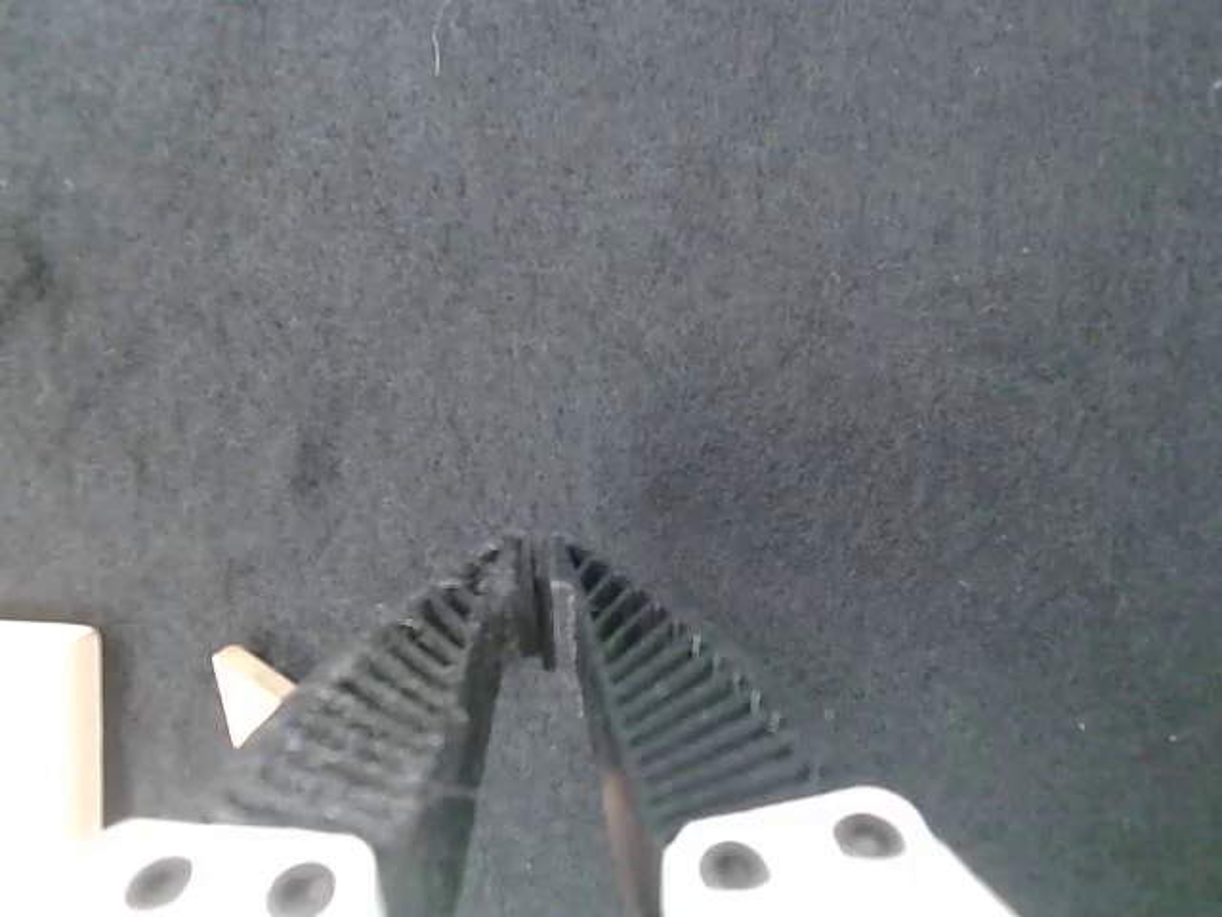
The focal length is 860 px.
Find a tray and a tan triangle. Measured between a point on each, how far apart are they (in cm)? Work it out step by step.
Tray: at (46, 726), depth ≈ 14.7 cm
Tan triangle: at (247, 686), depth ≈ 14.3 cm
Difference across the image ≈ 3.7 cm
Depth difference = 14.7 - 14.3 = 0.4 cm
Total distance = sqrt(difference across the image^2 + depth difference^2) = sqrt(3.7^2 + 0.4^2) = 3.7 cm
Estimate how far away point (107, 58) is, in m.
0.143
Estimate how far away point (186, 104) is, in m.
0.144
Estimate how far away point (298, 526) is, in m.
0.149
